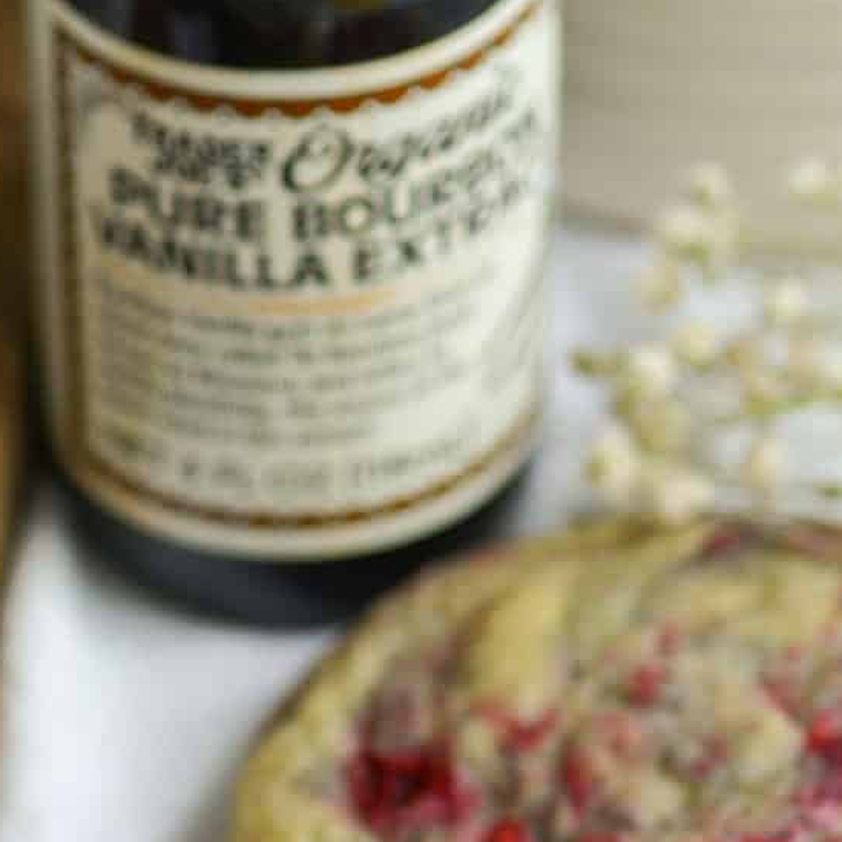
[request] Compute the depth of the bottle label in camera coordinates. I need it in centimeters. Number only.
[reply] 45.0
